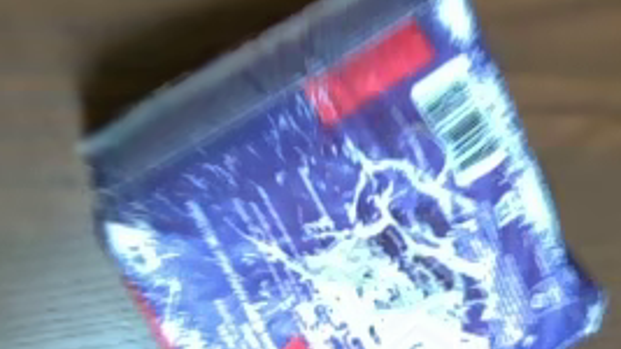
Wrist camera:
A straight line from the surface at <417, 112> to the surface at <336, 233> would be 3.9 cm long.
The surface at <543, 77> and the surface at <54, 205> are 17.8 cm apart.
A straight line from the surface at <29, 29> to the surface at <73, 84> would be 2.2 cm long.
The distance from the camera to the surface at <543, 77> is 27.9 cm.
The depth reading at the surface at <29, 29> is 22.6 cm.
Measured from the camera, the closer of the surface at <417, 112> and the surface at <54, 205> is the surface at <417, 112>.
